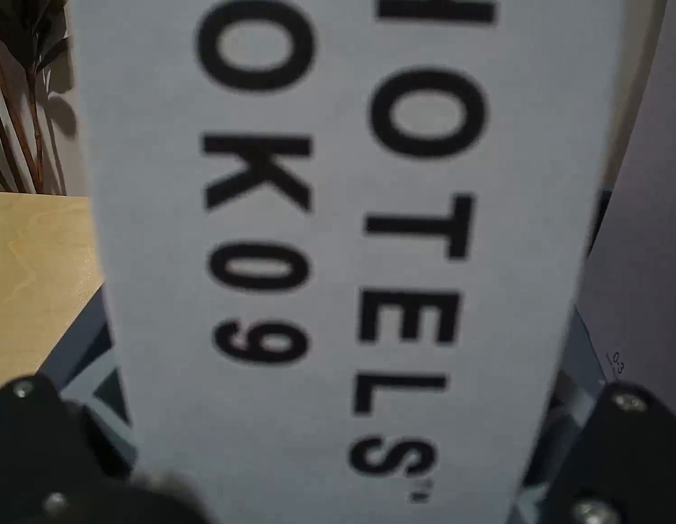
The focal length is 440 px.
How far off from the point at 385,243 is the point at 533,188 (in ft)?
0.054

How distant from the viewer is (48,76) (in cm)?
116.2

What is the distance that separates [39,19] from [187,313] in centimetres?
140.4

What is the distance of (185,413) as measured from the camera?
56mm

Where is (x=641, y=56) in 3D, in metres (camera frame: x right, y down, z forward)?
(0.984, -0.636, 1.244)

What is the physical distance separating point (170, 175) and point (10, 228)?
1.546 ft

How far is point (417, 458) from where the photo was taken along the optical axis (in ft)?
0.190

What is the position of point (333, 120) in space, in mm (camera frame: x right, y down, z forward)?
(0, -14, 42)

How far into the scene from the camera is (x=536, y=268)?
4.7 centimetres

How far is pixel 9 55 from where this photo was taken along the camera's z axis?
1.068 metres

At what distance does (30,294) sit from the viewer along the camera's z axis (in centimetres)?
33.2

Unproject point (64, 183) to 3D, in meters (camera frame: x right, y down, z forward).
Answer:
(-0.919, -0.246, 1.378)

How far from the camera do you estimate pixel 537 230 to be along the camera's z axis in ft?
0.150

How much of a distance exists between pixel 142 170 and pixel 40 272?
38.6 centimetres

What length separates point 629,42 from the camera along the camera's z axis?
1.221m

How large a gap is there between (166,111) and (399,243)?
0.091 feet

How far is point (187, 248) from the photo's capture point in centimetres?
4.8
